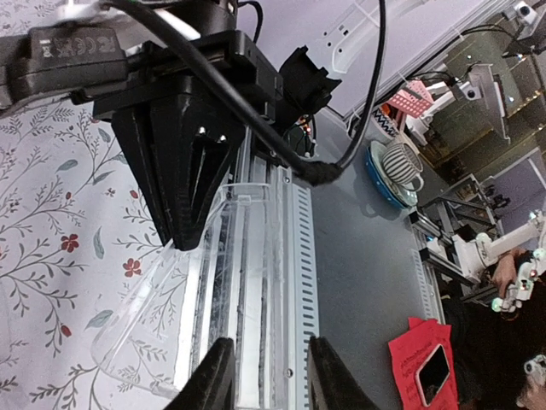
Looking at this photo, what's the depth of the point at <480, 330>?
About 66.9 cm.
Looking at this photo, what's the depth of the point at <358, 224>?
About 52.4 cm.
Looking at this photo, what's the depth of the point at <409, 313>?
About 48.9 cm.
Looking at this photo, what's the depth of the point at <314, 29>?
About 56.6 cm.
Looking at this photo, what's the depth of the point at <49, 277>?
About 18.9 cm.
